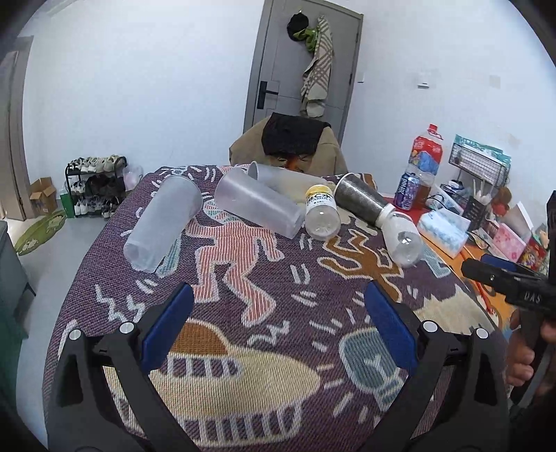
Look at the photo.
Q1. Is the frosted cup seen at [163, 222] at less than 38 centimeters from the camera?
A1. Yes

Q2. From the camera's point of view, how much farther is the draped chair seen at [292, 146] than the yellow-capped bottle seen at [321, 212]? Measure in centimetres. Leave out the unit.
A2. 63

Q3. How far would I have to move to get from the dark glittery cup seen at [361, 200] to the yellow-capped bottle seen at [321, 212] in a straight line? Measure in centimetres. Leave out the unit.
A3. 15

Q4. How far is the spot at pixel [150, 146] from the spot at pixel [392, 133]? Measure in centimetres. Leave out the unit.
A4. 186

Q5. Give me the range from the camera to the dark glittery cup seen at [361, 200]. Measure in centimetres. Leave out the unit.
A5. 45

Q6. depth of the spot at pixel [150, 146]
Measure in centimetres. Leave out the unit.
A6. 149

